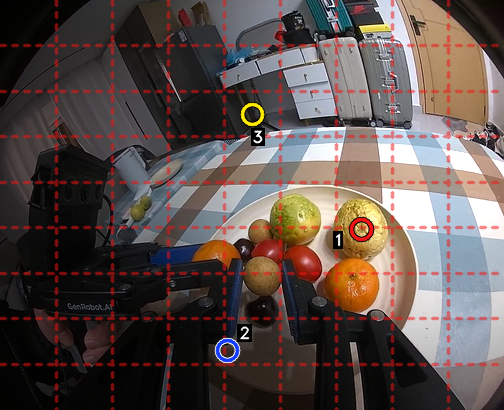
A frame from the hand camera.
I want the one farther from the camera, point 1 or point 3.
point 3

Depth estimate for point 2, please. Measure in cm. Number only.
12.9

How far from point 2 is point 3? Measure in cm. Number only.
239.3

